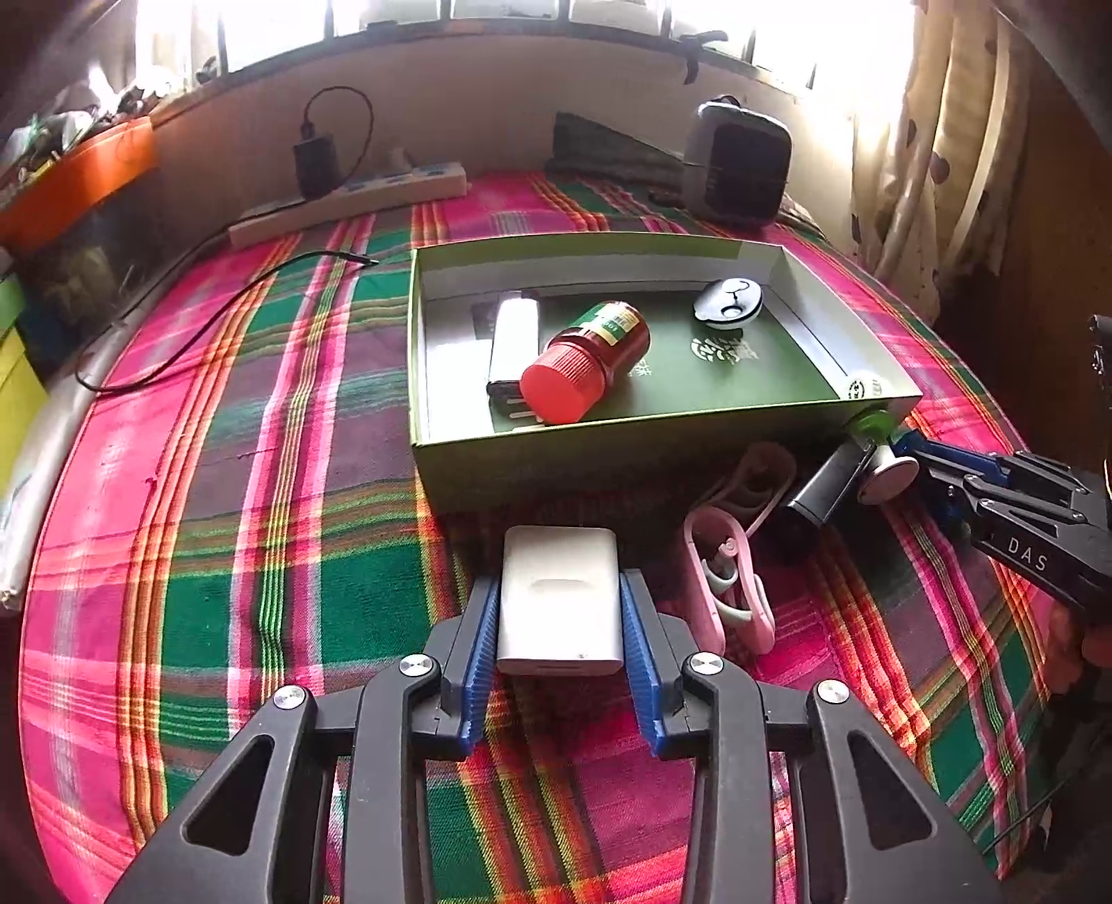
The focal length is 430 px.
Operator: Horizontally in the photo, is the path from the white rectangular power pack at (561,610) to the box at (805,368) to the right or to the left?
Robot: right
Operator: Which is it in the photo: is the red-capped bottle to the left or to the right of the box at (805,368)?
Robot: left
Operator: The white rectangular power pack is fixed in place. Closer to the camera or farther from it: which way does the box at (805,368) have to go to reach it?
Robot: closer
